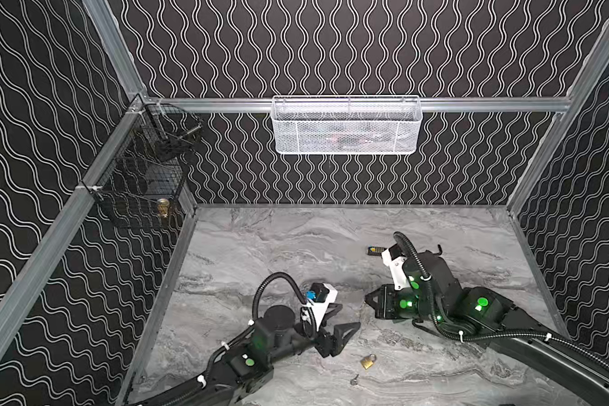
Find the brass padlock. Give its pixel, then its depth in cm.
(367, 362), 86.8 cm
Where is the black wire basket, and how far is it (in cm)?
(141, 175), 95.4 cm
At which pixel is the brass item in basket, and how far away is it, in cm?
(163, 202), 82.8 cm
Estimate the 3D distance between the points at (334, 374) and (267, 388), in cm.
16.8
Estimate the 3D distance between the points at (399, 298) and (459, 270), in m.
0.50
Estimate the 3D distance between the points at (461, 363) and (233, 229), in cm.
81.3
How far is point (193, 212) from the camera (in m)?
1.24
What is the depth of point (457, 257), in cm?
109.2
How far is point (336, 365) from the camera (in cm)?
87.5
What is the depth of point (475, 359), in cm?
88.6
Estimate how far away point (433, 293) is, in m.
0.54
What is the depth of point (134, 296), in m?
0.93
